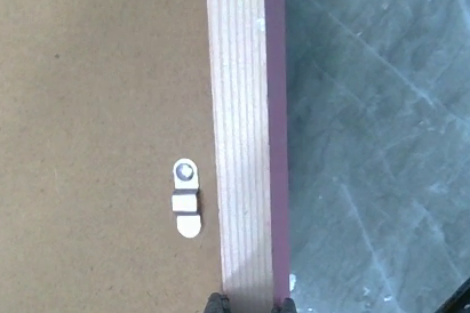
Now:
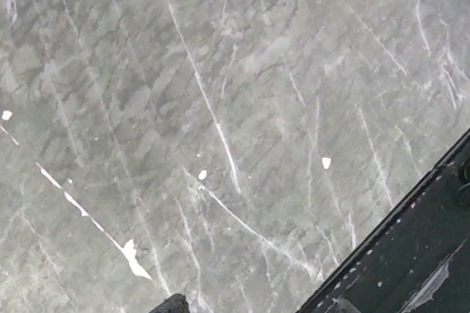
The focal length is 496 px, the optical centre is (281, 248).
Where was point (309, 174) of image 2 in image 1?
hidden
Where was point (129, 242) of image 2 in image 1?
out of view
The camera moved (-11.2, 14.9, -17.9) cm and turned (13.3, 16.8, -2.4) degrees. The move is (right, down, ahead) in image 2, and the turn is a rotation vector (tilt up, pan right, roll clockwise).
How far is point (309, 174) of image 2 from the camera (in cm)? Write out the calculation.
In image 1: hidden, so can't triangulate
Depth by eye ≈ 41.7 cm
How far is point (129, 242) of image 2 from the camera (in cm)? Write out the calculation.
In image 1: out of view, so can't triangulate
Depth by eye ≈ 37.0 cm
